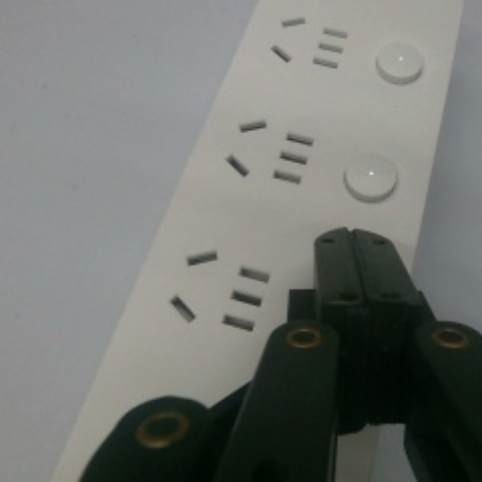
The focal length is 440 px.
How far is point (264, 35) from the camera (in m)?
0.14
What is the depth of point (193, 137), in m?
0.16
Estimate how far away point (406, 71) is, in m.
0.13
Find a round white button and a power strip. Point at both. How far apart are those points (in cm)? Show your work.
Round white button: pixel (400, 57), depth ≈ 13.5 cm
Power strip: pixel (312, 159), depth ≈ 12.3 cm
Gap in the image plane ≈ 4.4 cm
Depth gap = 13.5 − 12.3 = 1.2 cm
Distance = √(gap in the image plane² + depth gap²) = √(4.4² + 1.2²) = 4.6 cm
